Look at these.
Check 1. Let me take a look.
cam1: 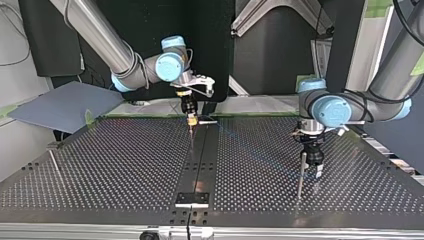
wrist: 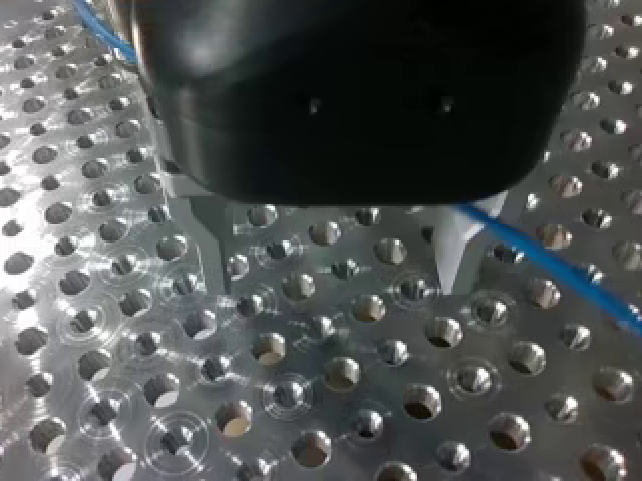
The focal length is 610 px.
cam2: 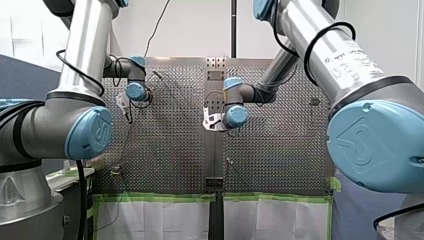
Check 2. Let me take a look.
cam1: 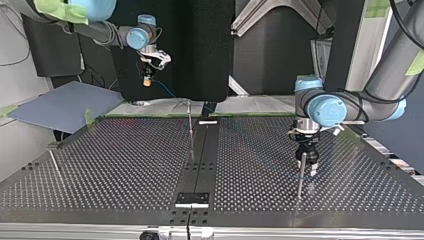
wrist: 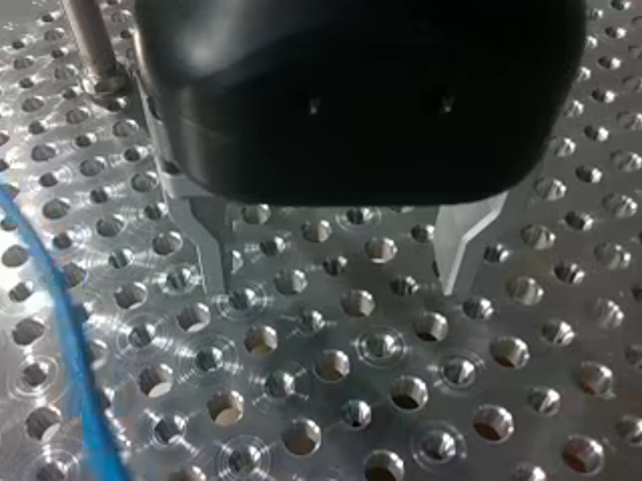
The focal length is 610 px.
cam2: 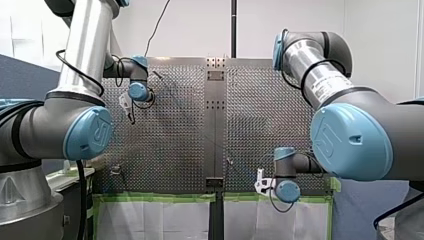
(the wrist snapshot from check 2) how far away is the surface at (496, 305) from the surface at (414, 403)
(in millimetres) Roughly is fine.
about 35 millimetres

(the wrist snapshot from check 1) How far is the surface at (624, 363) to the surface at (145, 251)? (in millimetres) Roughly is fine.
about 130 millimetres

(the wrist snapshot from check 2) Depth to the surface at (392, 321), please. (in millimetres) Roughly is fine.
about 163 millimetres

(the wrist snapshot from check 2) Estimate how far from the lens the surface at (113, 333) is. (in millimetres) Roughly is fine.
about 162 millimetres

